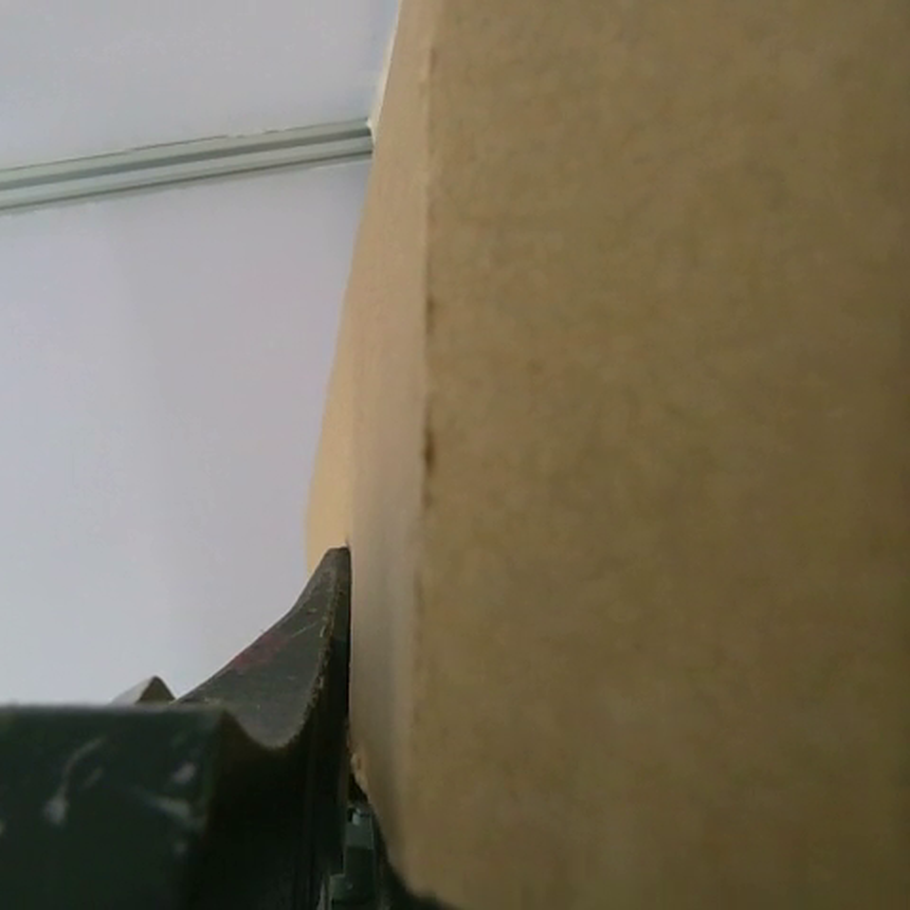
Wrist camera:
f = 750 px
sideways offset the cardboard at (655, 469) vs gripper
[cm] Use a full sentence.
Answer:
The arm's lateral step to align the jaws with the cardboard at (655, 469) is 2.3 centimeters right.
